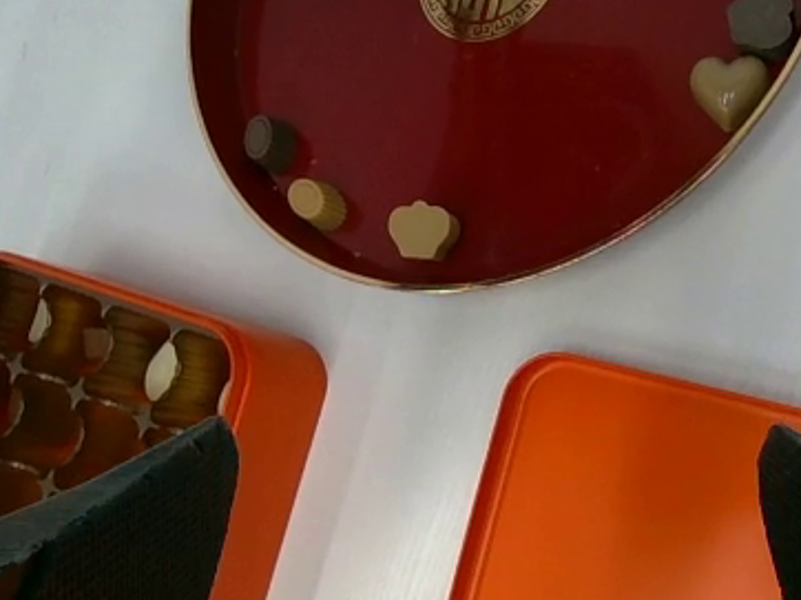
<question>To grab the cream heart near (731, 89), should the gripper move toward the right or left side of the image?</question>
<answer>Right</answer>
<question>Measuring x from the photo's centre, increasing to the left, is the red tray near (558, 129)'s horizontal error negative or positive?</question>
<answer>Negative</answer>
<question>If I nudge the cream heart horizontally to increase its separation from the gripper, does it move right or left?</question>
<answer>Right</answer>
